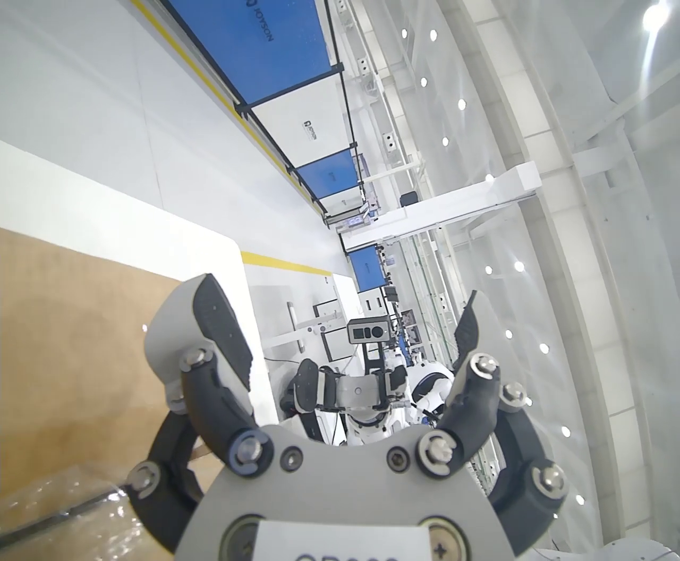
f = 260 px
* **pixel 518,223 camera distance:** 7.50 meters
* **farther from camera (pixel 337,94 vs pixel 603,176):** pixel 603,176
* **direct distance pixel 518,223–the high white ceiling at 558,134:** 2.50 meters
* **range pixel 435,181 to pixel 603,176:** 4.27 meters
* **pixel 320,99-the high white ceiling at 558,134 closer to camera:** pixel 320,99
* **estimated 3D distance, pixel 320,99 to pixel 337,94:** 0.19 meters
